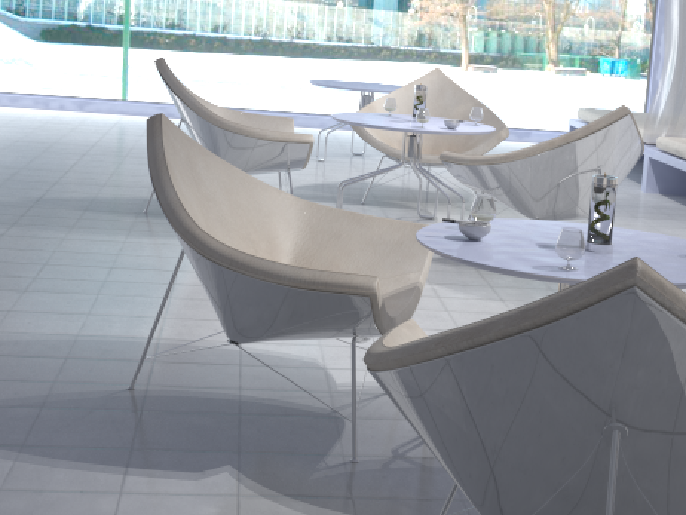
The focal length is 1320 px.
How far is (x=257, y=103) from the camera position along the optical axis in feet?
42.6

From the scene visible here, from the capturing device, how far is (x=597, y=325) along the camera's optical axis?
1.91m

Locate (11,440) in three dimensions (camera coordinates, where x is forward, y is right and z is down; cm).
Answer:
(323, -78, 43)

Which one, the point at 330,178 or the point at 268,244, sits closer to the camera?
the point at 268,244

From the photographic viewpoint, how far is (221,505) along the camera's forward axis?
9.54ft

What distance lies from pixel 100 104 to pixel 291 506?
8.77 metres

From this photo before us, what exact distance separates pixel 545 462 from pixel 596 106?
37.7ft

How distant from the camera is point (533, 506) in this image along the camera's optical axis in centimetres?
221

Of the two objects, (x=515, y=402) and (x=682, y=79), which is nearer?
(x=515, y=402)

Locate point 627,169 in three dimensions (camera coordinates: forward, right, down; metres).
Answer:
(5.85, 1.28, -0.39)

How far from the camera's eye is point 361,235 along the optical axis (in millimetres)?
3843

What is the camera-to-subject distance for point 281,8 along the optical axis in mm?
12826

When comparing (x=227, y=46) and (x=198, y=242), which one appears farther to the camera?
(x=227, y=46)

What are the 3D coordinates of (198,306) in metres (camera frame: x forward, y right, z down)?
(4.67, -0.50, 0.17)

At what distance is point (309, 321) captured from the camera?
10.5 ft

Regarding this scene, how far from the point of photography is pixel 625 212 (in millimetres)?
7691

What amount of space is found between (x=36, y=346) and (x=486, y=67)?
9.59 meters

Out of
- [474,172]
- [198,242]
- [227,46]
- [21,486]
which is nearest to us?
[21,486]

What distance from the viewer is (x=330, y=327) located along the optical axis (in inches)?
126

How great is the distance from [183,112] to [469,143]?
1.95m

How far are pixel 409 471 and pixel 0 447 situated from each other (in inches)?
37.4

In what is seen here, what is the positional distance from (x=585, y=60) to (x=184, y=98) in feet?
25.4

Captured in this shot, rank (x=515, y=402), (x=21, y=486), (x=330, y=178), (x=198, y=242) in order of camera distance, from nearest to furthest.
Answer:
(x=515, y=402) → (x=21, y=486) → (x=198, y=242) → (x=330, y=178)
